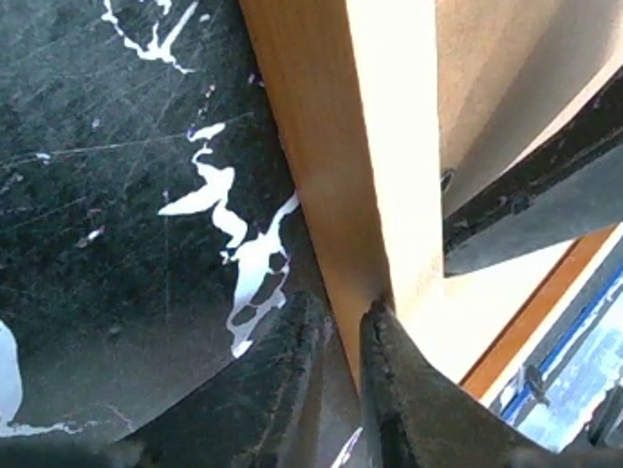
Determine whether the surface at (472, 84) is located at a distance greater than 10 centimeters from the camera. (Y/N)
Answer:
Y
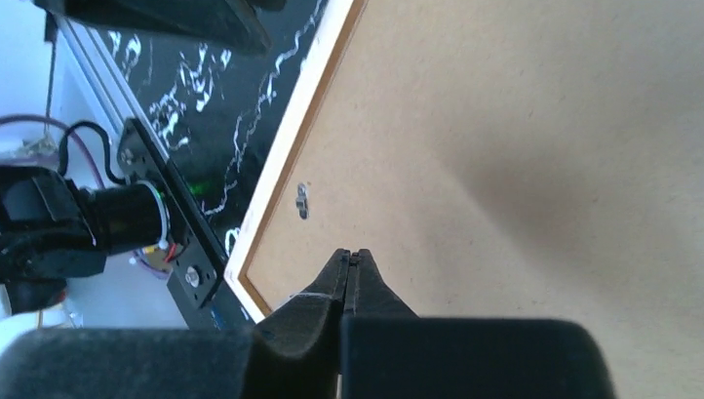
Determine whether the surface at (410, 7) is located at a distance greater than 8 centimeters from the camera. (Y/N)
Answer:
Y
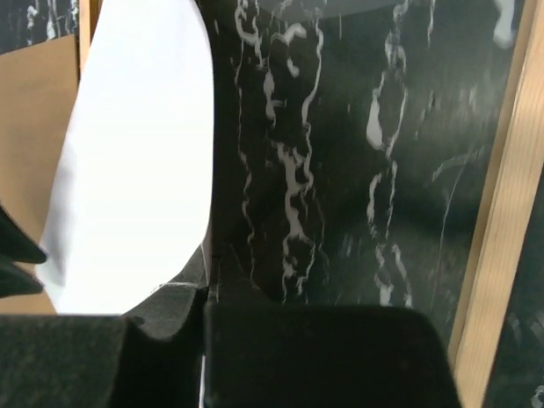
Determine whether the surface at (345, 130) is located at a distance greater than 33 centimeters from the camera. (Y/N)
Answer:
N
